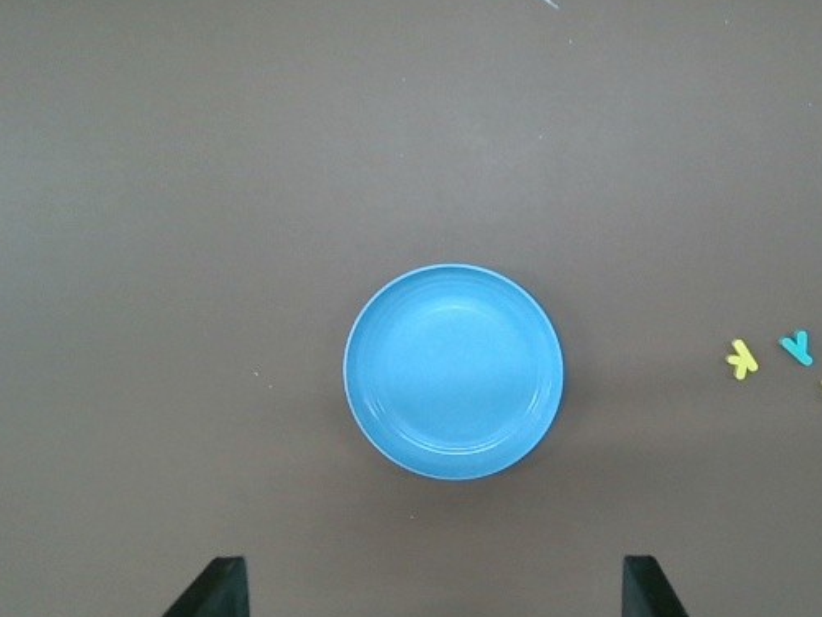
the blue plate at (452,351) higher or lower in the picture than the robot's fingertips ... Higher.
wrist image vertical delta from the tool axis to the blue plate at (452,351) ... Up 0.5 cm.
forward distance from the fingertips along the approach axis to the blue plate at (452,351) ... 42.6 cm.
